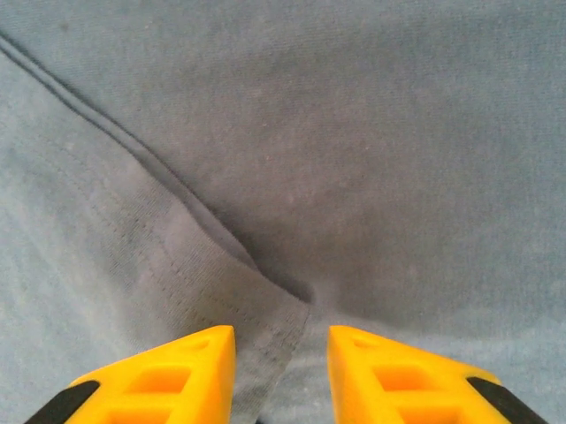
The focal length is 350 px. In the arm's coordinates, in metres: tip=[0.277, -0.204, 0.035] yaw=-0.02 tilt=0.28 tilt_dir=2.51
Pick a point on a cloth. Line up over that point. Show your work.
Cloth: pixel (374, 145)
Going straight down, the gripper lands at: (286, 329)
Offset right in the picture: about 0.021 m
Offset up in the picture: about 0.050 m
Picture right, in the arm's axes = (cos(yaw), sin(yaw)) = (cos(-0.02), sin(-0.02)) = (1.000, -0.020)
Picture up, in the arm's axes = (-sin(yaw), cos(yaw)) = (0.020, 1.000)
Move = offset right * picture right + offset up * picture up = 0.021 * (1.000, -0.020) + 0.050 * (0.020, 1.000) = (0.022, 0.050) m
Goal = tip + move = (0.277, -0.204) + (0.022, 0.050) = (0.299, -0.154) m
Distance to move = sqrt(0.022^2 + 0.050^2) = 0.055 m
Lined up before moving (within 0.02 m)? 0.055 >= 0.02, so no
